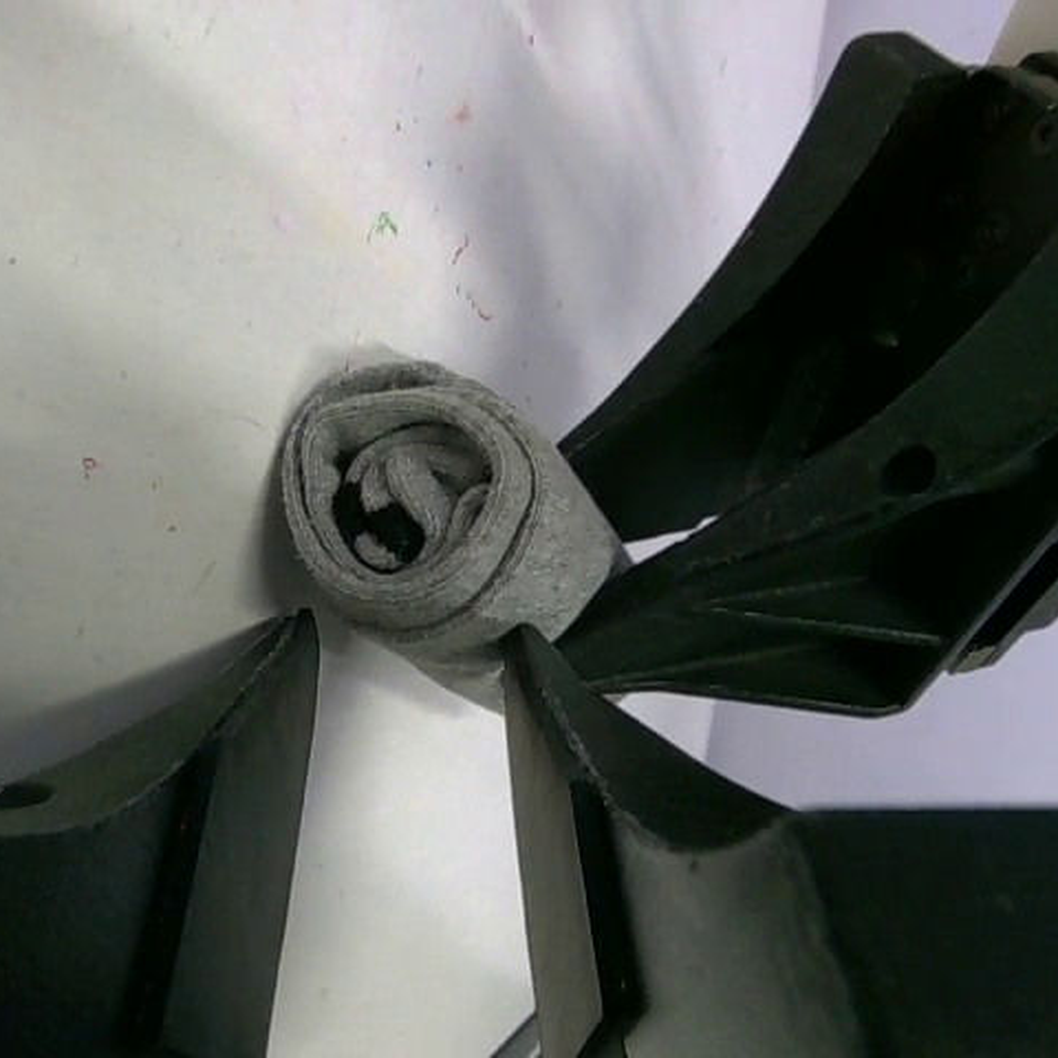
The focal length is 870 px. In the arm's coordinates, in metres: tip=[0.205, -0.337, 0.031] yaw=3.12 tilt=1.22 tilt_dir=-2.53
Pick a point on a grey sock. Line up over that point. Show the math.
Grey sock: at (448, 530)
Going straight down, the gripper lands at: (407, 637)
Gap right in the picture ≈ -0.012 m, after correcting for the viewing angle (in raw pixels, the point is right of the landing spot)
Gap up in the picture ≈ 0.024 m
Picture right, in the arm's axes = (cos(yaw), sin(yaw)) = (cos(3.12), sin(3.12)) = (-1.000, 0.022)
Picture up, in the arm's axes = (-sin(yaw), cos(yaw)) = (-0.022, -1.000)
Move = gap right · picture right + gap up · picture up = -0.012 · (-1.000, 0.022) + 0.024 · (-0.022, -1.000) = (0.011, -0.024) m
New position = tip + move = (0.205, -0.337) + (0.011, -0.024) = (0.216, -0.361) m
Length of the move = √(0.011² + (-0.024)²) = 0.026 m
Lined up before moving (within 0.02 m)? 0.026 ≥ 0.02, so no
